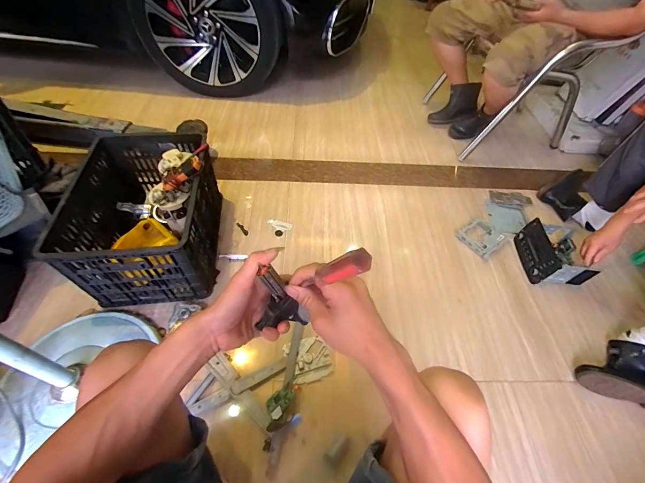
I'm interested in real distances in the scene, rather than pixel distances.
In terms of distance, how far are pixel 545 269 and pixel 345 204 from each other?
724 millimetres

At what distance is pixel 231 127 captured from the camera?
1536 millimetres

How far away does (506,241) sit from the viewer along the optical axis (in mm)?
1112

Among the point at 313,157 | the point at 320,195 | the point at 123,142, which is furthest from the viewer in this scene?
the point at 313,157

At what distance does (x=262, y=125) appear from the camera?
1.58 metres

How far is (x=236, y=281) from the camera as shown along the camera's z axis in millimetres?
364

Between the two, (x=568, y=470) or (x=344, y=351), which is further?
(x=568, y=470)

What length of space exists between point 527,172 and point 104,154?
5.409 feet

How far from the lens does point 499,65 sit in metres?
1.09

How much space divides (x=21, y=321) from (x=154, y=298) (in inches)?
13.45

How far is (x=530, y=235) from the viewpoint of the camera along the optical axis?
1.05m

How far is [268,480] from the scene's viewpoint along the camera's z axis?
67.3cm

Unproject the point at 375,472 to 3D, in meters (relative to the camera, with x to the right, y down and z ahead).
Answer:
(0.067, 0.294, 0.385)

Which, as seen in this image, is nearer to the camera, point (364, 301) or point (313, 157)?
point (364, 301)

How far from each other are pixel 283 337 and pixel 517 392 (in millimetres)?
658

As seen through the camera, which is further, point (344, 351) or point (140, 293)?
point (140, 293)

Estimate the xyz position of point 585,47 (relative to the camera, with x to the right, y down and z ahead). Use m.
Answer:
(0.962, -0.710, 1.103)

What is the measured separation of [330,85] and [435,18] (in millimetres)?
696

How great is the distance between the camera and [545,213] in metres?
1.20

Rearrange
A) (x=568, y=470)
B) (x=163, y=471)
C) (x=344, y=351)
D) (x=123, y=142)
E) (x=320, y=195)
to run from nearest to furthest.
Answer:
(x=344, y=351) < (x=163, y=471) < (x=568, y=470) < (x=123, y=142) < (x=320, y=195)

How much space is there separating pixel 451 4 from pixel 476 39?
0.18m

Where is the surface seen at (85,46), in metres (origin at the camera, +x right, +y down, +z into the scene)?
(-1.110, -0.912, 1.413)

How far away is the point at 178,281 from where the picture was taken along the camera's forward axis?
2.932 ft
